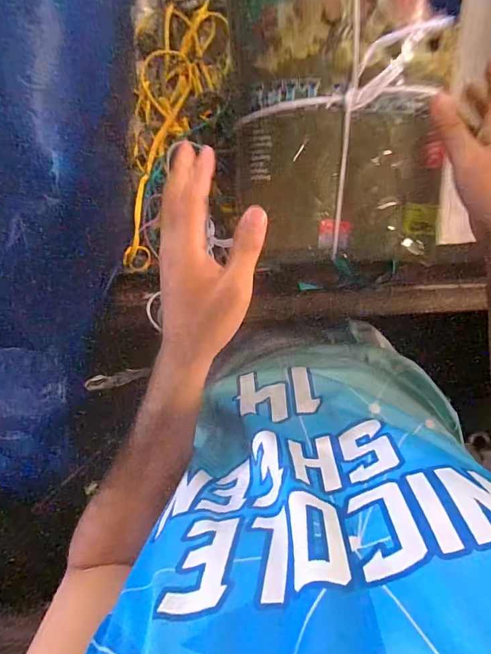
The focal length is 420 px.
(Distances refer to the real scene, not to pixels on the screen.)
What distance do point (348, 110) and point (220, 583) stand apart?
37.0 centimetres

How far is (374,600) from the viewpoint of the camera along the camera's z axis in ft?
0.659

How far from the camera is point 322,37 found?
353 mm

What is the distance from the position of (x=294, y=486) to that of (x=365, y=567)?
0.214 feet

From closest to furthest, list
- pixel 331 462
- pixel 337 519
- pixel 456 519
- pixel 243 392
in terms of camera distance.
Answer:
pixel 456 519
pixel 337 519
pixel 331 462
pixel 243 392

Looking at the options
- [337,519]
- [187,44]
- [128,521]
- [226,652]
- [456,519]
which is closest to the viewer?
[226,652]

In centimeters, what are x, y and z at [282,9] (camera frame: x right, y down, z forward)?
(3.2, -26.7, 35.7)

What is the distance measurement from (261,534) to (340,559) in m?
0.053

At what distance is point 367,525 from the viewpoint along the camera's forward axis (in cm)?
24.8

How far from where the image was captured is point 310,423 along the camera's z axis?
364mm

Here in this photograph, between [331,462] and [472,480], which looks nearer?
[472,480]

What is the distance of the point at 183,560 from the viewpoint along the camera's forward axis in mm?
252

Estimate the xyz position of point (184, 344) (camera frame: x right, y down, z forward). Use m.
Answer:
(-0.046, 0.014, 0.321)

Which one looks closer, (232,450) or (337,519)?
(337,519)

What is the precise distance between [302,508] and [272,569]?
3.9cm

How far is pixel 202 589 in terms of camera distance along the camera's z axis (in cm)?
22.8

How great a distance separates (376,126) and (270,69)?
4.11 inches

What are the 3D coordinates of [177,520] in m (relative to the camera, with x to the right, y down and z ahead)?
(-0.047, 0.137, 0.291)

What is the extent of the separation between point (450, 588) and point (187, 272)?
25.0 cm

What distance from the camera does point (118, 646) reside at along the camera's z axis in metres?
0.215

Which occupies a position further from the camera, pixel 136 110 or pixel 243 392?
pixel 136 110

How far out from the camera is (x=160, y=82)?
1.645 feet

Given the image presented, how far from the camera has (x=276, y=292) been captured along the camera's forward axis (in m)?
0.558
